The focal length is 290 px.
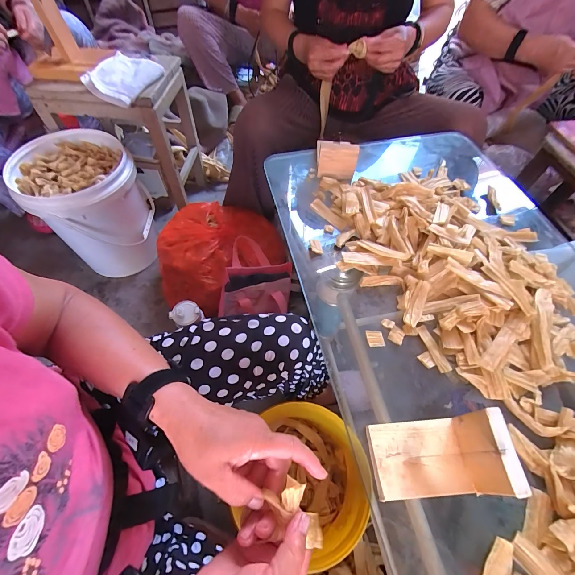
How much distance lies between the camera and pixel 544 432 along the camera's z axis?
35.5cm

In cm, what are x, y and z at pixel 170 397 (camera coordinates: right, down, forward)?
(-11.4, 10.7, 27.9)

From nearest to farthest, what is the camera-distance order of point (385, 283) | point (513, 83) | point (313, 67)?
point (385, 283)
point (313, 67)
point (513, 83)

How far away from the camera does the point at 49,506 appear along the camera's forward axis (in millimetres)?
212

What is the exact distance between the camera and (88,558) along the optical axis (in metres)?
0.238

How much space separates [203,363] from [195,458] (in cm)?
15.3

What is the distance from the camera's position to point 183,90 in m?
0.946

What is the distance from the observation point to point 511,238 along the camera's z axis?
52.2 cm

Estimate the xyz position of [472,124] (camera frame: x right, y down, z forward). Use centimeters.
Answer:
(48.9, -43.0, 78.6)

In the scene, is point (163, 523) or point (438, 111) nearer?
point (163, 523)

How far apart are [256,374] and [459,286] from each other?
327 millimetres

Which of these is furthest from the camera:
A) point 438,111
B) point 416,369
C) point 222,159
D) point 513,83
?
point 222,159

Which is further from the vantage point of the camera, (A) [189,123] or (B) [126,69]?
(A) [189,123]

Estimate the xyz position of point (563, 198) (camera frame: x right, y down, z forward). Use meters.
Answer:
(0.904, -0.291, 0.971)

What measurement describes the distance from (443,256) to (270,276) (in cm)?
43.3

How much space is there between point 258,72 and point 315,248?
4.650 ft

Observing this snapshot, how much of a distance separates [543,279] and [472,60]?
0.883m

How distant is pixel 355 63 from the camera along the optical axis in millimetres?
785

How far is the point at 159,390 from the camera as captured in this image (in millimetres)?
281

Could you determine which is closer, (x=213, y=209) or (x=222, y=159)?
(x=213, y=209)

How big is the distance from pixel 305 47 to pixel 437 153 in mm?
403

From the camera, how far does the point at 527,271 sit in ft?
1.505

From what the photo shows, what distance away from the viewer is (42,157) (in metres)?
0.759
